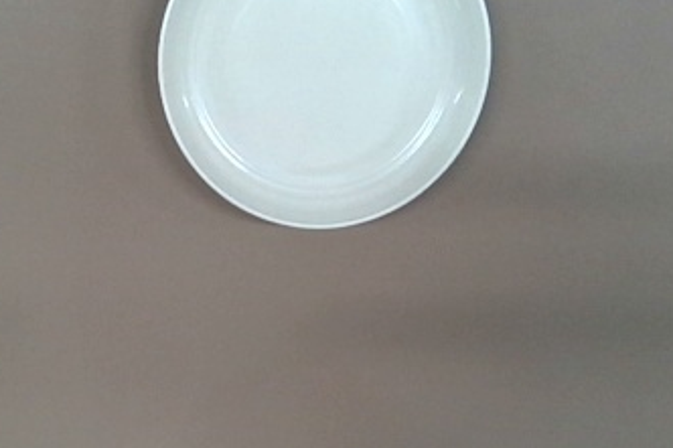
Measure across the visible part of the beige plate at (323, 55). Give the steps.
Real span ≈ 19.7 cm
Edges: (159, 56), (491, 56)
Span in the image = 491 − 159 = 332 px
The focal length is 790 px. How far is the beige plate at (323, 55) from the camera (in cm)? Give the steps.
Depth = focal length × real span / span in the image = 790 × 19.7 / 332 = 46.9 cm
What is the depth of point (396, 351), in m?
0.559
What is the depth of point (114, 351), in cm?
56.1
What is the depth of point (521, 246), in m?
0.529
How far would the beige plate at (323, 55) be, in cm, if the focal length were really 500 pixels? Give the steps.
Depth = focal length × real span / span in the image = 500 × 19.7 / 332 = 29.7 cm
